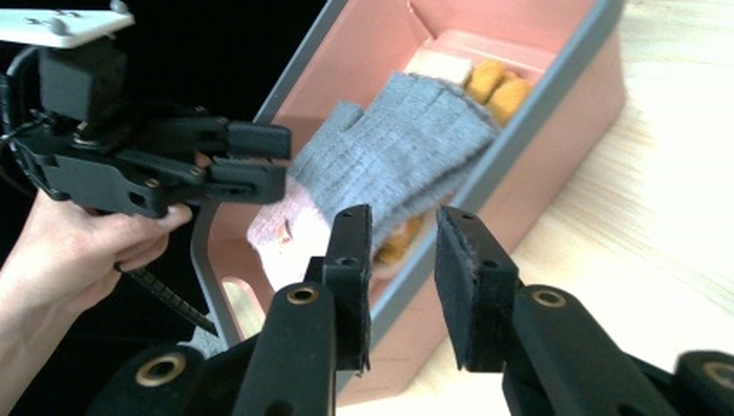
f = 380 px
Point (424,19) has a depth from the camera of 30.3 centimeters.
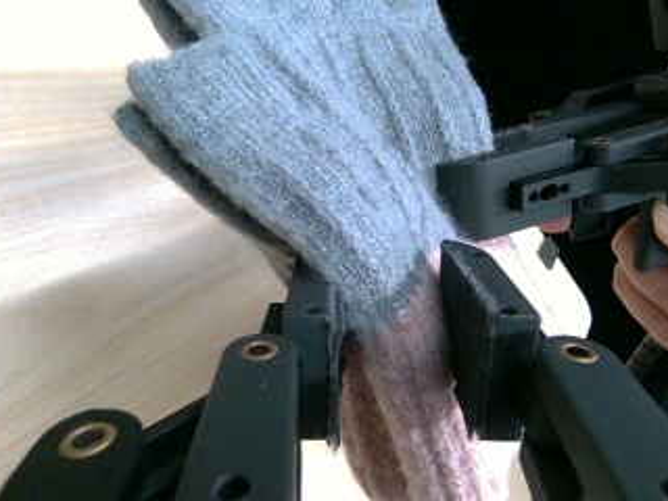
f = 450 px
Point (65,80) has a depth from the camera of 21.6 centimeters.
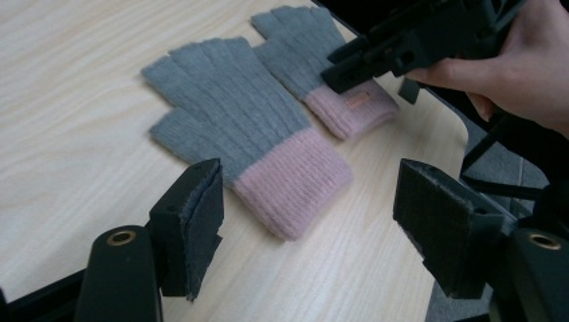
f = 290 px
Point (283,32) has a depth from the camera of 27.2 centimeters.
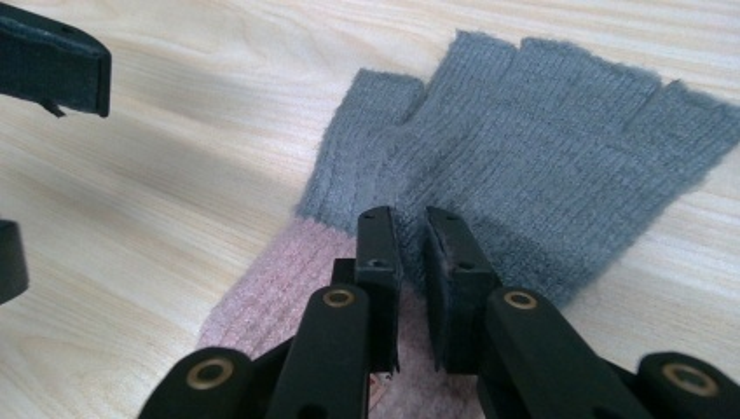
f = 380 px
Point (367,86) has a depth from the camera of 16.8 centimeters.
